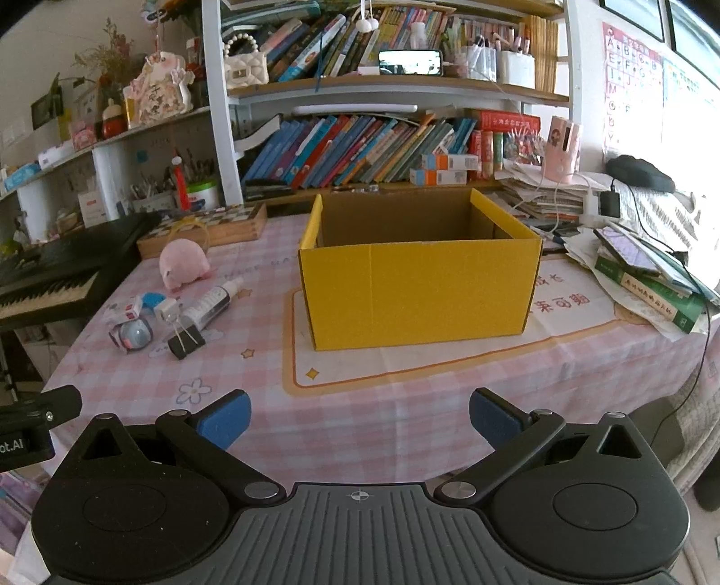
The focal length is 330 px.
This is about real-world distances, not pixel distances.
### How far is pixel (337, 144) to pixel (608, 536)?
34.7 inches

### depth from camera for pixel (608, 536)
1.4 inches

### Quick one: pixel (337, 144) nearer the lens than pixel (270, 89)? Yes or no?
no

